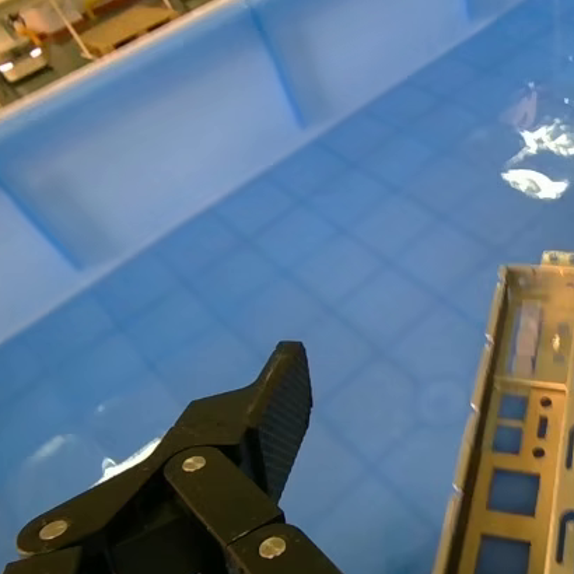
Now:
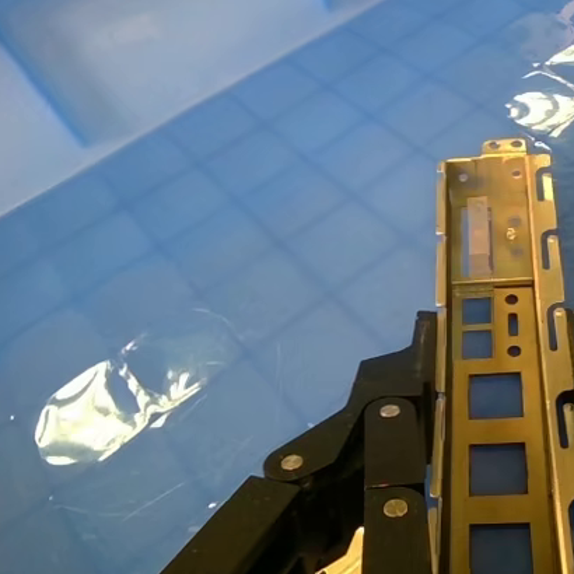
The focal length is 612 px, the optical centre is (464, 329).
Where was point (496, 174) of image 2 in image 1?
moved
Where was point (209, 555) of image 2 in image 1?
on the gripper
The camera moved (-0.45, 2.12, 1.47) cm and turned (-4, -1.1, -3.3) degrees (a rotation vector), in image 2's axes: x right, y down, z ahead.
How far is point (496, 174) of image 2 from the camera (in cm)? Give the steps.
Match in image 1: it moved, so can't triangulate
Estimated depth ≈ 18.9 cm
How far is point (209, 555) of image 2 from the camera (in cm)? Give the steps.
Match in image 1: it moves with the camera, so can't triangulate
Estimated depth ≈ 8.6 cm
